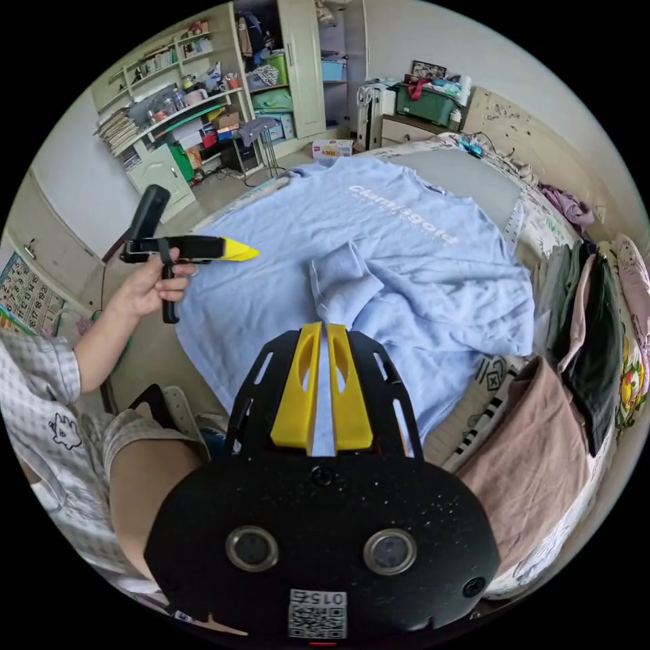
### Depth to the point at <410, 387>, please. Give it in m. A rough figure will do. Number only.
0.23

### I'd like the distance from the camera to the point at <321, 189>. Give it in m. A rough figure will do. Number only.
0.41

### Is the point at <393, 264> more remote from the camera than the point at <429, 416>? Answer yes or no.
yes

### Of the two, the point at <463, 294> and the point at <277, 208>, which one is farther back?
point at <277, 208>

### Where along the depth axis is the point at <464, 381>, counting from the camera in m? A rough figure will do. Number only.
0.23

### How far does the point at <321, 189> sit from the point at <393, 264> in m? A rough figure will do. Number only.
0.29

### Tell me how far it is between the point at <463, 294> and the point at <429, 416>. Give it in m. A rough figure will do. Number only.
0.21

